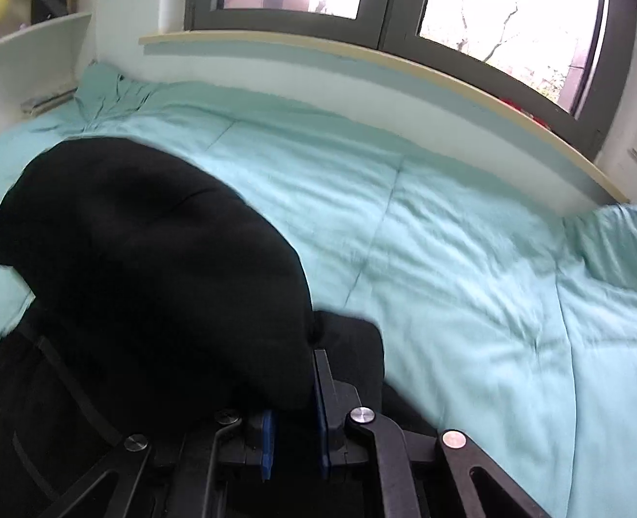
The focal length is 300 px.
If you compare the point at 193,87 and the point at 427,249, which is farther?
the point at 193,87

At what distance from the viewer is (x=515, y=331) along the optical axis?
420 millimetres

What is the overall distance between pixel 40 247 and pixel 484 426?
0.46 m

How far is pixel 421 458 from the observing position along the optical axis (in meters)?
0.06

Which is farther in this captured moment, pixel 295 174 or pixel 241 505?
pixel 295 174

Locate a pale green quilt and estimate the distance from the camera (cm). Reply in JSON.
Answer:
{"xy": [465, 260], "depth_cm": 51.4}

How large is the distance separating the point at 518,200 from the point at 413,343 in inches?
19.91

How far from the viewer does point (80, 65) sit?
28.97 inches

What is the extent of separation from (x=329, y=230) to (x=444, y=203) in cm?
26.7

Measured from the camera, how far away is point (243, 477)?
64 mm

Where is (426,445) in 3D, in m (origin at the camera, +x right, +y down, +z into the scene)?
(0.032, 0.051, 0.068)

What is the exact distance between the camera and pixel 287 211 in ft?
1.73

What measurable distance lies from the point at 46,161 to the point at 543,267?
76.6 centimetres

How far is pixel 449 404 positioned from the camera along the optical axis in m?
0.33

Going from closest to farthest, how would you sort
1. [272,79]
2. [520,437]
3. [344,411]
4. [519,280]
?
[344,411]
[520,437]
[519,280]
[272,79]

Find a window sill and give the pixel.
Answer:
(392, 63)

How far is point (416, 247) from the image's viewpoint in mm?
516

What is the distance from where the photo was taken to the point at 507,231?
56.6cm

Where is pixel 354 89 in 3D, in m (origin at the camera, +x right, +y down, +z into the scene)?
(0.094, -0.411, 0.641)
